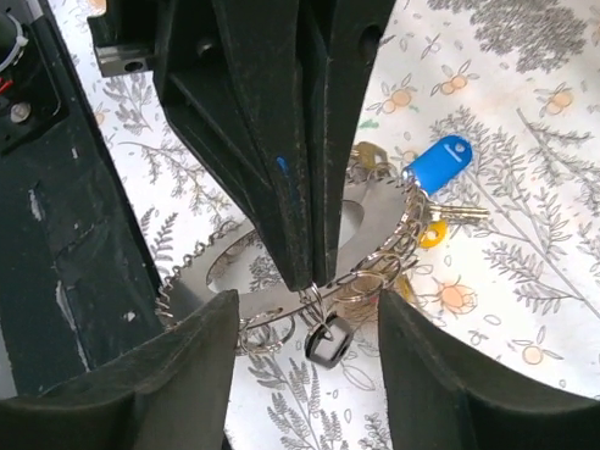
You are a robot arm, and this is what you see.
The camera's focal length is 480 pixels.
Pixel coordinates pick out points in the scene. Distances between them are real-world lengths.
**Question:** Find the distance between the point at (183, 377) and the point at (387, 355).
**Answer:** Close to 6.1 cm.

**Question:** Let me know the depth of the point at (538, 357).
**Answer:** It's 23.7 cm away.

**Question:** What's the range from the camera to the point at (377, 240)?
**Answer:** 19.0 cm.

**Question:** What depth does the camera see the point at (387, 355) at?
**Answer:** I'd estimate 12.7 cm.

